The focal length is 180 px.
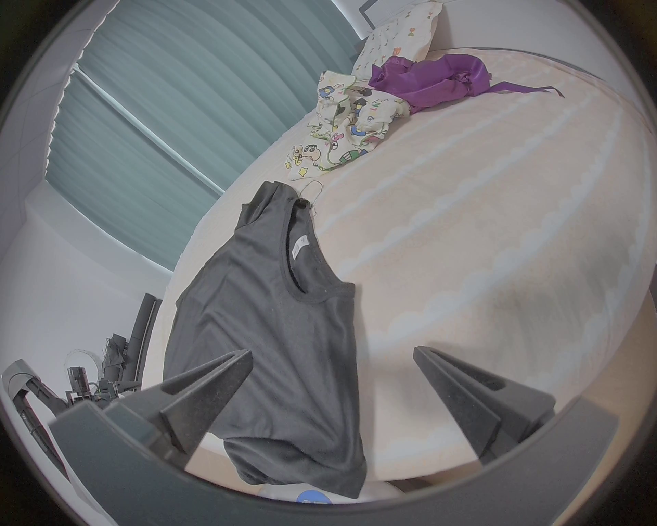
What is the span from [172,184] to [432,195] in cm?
207.6

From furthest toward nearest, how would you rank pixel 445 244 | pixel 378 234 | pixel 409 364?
pixel 378 234, pixel 445 244, pixel 409 364

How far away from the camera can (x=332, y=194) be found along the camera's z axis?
25.3cm

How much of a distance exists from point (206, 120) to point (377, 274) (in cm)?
176.5

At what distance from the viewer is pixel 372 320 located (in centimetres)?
13.3

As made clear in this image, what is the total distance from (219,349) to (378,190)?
12.23 inches

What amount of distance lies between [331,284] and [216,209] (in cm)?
117.4

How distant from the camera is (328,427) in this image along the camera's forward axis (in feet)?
0.337

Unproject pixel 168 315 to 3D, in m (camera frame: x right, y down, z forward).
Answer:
(-0.673, 0.218, 0.577)

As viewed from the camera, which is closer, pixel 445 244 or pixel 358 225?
pixel 445 244

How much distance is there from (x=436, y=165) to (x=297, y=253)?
19.7 cm

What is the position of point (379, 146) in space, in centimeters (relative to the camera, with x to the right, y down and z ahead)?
(8.3, -19.1, 25.0)

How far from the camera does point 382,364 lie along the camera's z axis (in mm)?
112

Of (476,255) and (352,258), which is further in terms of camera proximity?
(352,258)

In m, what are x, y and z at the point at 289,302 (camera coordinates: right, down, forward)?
(-0.042, 0.042, 0.189)

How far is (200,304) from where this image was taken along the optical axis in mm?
341

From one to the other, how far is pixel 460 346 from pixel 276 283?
0.200 metres

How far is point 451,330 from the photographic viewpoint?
0.097 m

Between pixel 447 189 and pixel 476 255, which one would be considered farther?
pixel 447 189

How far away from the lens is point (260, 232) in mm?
325

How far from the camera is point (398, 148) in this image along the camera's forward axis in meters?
0.221

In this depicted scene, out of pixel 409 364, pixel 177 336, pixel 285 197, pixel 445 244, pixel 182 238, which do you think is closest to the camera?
pixel 409 364

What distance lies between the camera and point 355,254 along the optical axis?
0.577ft
